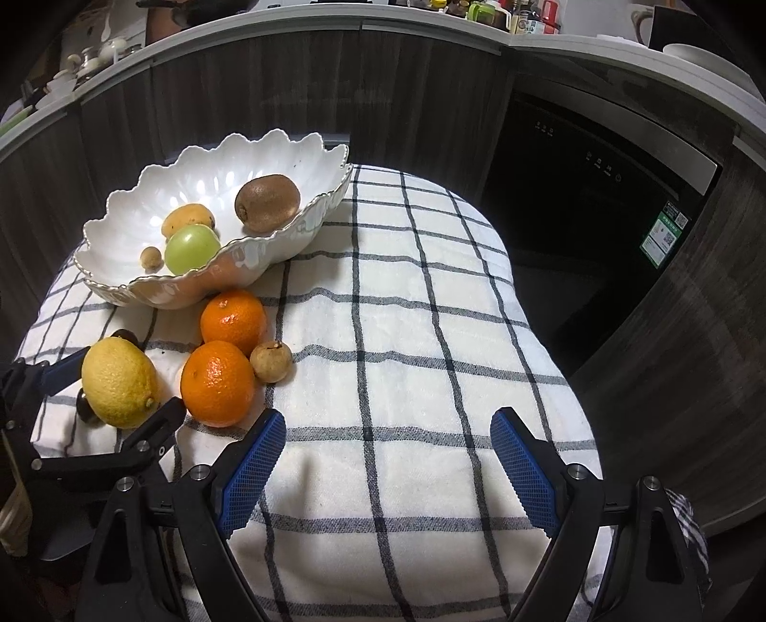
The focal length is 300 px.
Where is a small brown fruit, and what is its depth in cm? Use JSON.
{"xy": [271, 361], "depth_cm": 16.2}
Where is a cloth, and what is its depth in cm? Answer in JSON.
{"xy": [407, 335], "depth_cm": 20.7}
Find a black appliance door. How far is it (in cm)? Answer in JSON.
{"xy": [598, 215], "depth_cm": 36.0}
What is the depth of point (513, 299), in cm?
24.5
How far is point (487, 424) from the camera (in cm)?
17.0
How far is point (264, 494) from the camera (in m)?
0.129
